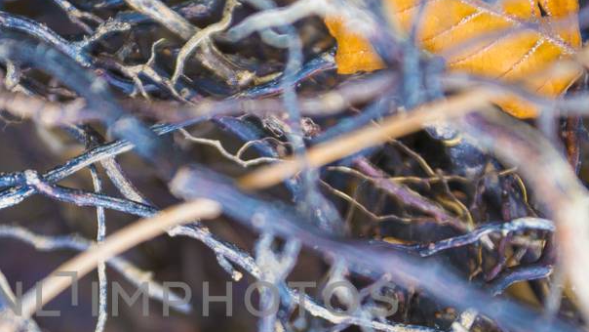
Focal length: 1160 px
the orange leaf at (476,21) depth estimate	231 millimeters.
